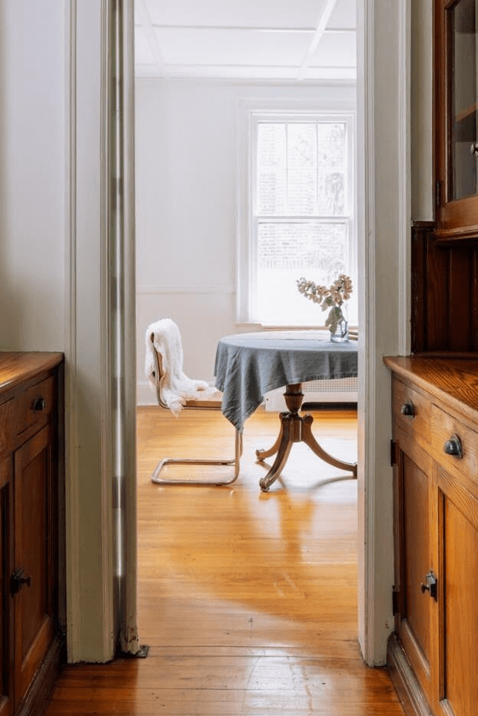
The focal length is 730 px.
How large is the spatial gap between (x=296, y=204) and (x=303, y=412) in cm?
171

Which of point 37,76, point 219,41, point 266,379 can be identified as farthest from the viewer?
point 219,41

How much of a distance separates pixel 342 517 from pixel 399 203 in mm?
1795

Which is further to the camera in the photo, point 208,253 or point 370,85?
point 208,253

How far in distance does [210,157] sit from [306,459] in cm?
269

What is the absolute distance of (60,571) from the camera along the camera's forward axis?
2.29m

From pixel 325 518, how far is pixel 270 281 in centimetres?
289

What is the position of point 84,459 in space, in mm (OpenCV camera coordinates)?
(-472, 305, 2262)

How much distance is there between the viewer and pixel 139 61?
17.3ft

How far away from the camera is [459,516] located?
1.60 m

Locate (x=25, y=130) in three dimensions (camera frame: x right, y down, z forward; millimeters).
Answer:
(-651, -695, 2151)

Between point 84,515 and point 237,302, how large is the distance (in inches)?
151

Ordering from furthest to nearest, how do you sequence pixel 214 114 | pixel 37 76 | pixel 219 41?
pixel 214 114 > pixel 219 41 > pixel 37 76

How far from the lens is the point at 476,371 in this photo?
1.93m

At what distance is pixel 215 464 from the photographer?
4.31 meters

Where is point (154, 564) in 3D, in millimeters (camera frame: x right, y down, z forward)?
(-339, 814, 3011)

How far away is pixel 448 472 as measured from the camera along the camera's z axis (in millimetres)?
1649

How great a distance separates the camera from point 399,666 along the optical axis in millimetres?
2167

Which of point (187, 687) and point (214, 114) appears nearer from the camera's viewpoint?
point (187, 687)

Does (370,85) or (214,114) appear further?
(214,114)

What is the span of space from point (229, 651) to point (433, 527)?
0.90m

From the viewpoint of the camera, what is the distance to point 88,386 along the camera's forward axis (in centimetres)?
223

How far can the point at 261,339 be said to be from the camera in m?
4.03
